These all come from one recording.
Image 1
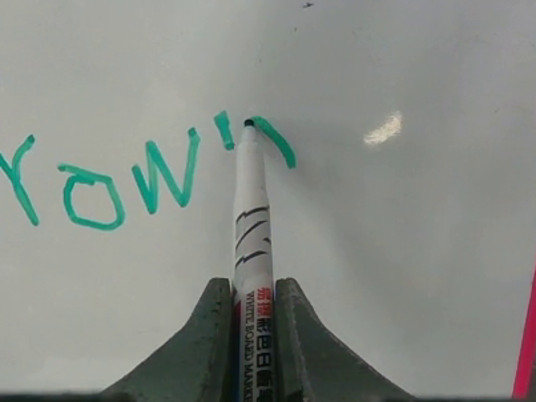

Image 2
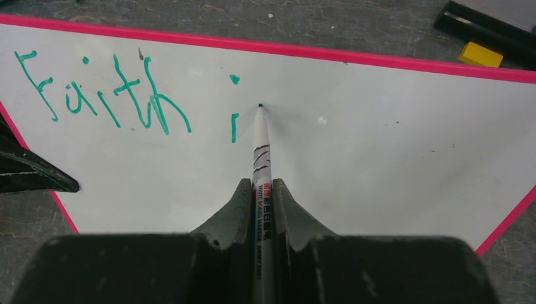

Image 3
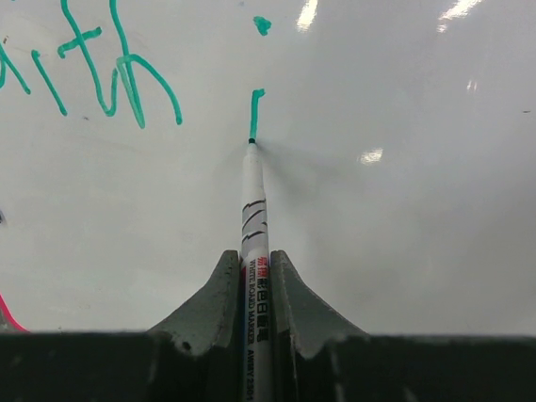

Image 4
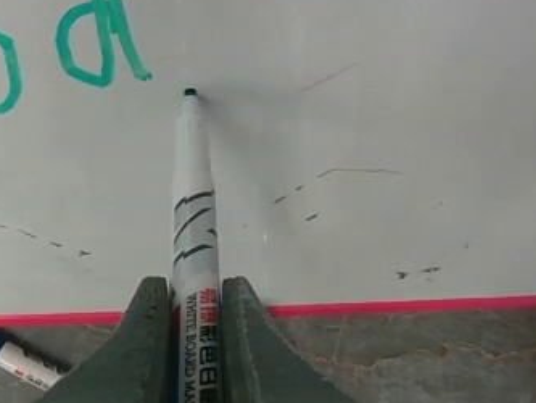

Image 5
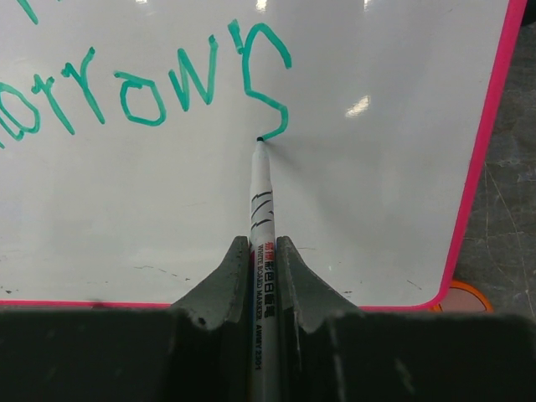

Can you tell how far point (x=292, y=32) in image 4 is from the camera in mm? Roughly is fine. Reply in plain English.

The distance between the lens and point (x=292, y=32) in image 4 is 171mm.

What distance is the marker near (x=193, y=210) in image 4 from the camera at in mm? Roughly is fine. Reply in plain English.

Seen from the camera, the marker near (x=193, y=210) in image 4 lies at a depth of 146mm.

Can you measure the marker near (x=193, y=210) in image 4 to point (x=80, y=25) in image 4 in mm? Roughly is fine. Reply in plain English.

distance from the marker near (x=193, y=210) in image 4 to point (x=80, y=25) in image 4 is roughly 55mm

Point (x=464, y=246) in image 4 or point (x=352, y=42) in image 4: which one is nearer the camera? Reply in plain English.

Between point (x=464, y=246) in image 4 and point (x=352, y=42) in image 4, the one more in the foreground is point (x=352, y=42) in image 4.

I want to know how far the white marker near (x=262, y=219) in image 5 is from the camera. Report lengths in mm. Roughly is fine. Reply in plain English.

The distance from the camera to the white marker near (x=262, y=219) in image 5 comes out to 145mm.

